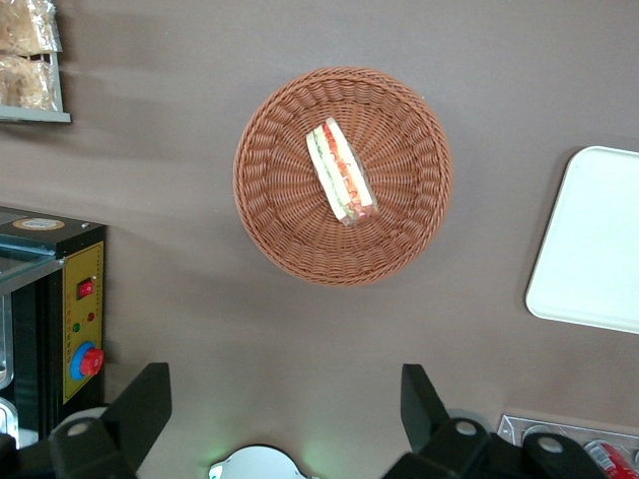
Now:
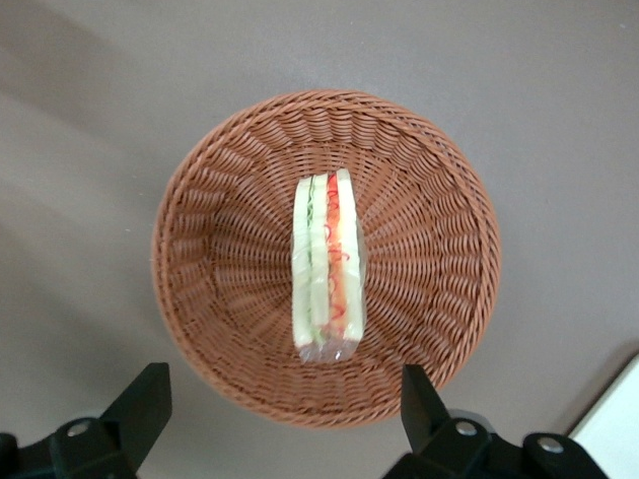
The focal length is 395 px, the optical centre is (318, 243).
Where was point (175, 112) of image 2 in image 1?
[217, 126]
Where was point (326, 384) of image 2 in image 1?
[372, 255]
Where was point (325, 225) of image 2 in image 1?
[330, 153]
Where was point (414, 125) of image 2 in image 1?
[359, 74]
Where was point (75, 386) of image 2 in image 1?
[222, 320]
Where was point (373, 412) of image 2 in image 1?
[405, 257]
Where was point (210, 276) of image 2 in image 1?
[276, 217]
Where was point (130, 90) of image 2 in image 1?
[186, 125]
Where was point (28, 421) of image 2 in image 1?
[204, 352]
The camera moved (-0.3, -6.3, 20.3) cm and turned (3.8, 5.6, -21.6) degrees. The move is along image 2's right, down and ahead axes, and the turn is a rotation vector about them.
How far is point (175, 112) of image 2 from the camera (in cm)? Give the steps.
Match in image 1: (217, 126)
Lens distortion: small
Without the rotation = (217, 126) rotated by (-3.8, -5.6, 21.6) degrees = (224, 115)
Disparity in x = 224 - 175 = 49 px
Pixels from centre = 224 - 318 = -94 px
Depth = (focal length * move right - pixels from centre * move ahead) / disparity = (395 * (-0.3) - (-94) * 20.3) / 49 = (-118.5 - (-1908.2)) / 49 = 1789.7 / 49 = 36.5 cm
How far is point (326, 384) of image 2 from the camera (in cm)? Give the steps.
Match in image 1: (372, 255)
Lens distortion: small
Without the rotation = (372, 255) rotated by (-3.8, -5.6, 21.6) degrees = (321, 292)
Disparity in y = 292 - 384 = -92 px
Pixels from centre = 292 - 243 = 49 px
Depth = (focal length * move down - pixels from centre * move ahead) / disparity = (395 * (-6.3) - 49 * 20.3) / (-92) = (-2488.5 - 994.7) / (-92) = -3483.2 / (-92) = 37.9 cm
